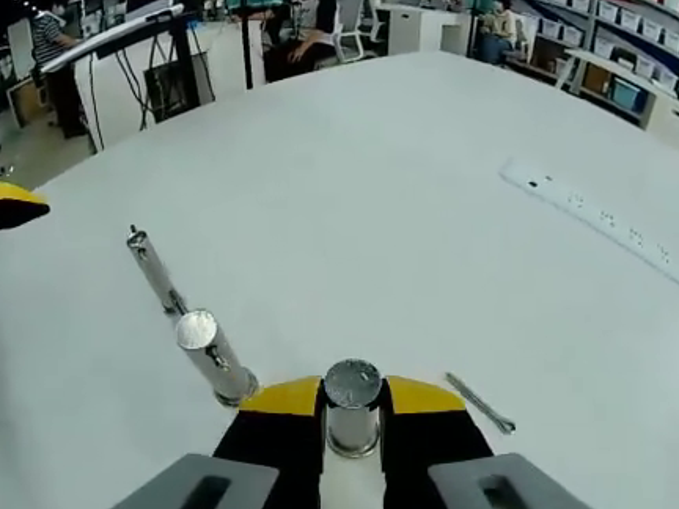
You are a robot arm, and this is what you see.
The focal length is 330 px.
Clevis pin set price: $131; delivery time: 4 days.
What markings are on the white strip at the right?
It has small groups of dark holes spaced along it, like sockets on a power strip.
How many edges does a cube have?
Twelve edges
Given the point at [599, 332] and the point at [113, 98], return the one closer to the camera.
the point at [599, 332]
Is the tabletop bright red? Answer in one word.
No
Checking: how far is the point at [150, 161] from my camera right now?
about 35.3 centimeters
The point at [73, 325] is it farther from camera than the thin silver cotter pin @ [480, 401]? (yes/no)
yes
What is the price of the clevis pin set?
$131
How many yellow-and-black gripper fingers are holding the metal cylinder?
Two fingers
